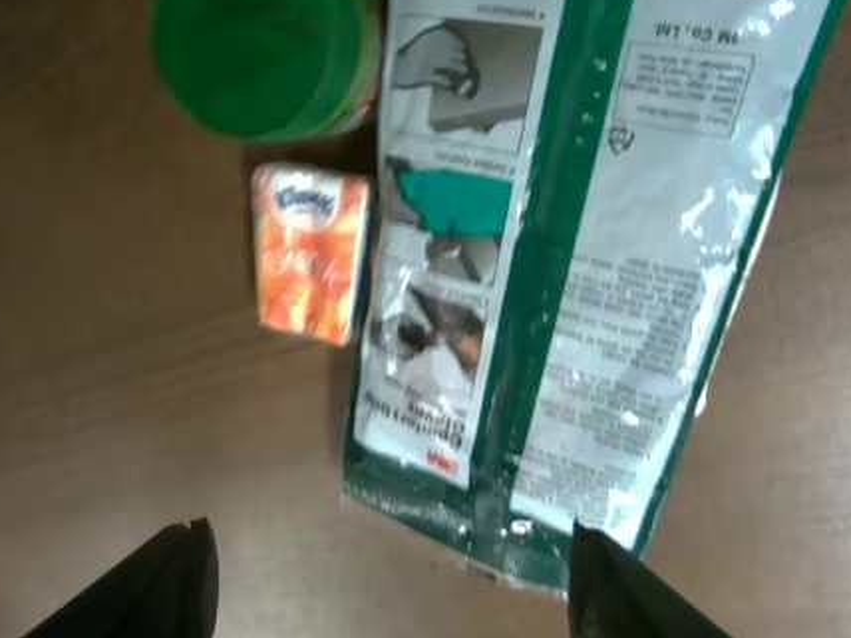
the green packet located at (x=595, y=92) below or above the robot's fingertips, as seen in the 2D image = above
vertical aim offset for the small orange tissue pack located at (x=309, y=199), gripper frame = up: 0.7 centimeters
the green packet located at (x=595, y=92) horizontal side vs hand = right
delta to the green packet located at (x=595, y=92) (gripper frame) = right: 6.8 centimeters, up: 5.5 centimeters and forward: 14.3 centimeters
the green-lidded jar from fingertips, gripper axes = left: 3.5 centimeters, up: 7.1 centimeters and forward: 14.6 centimeters
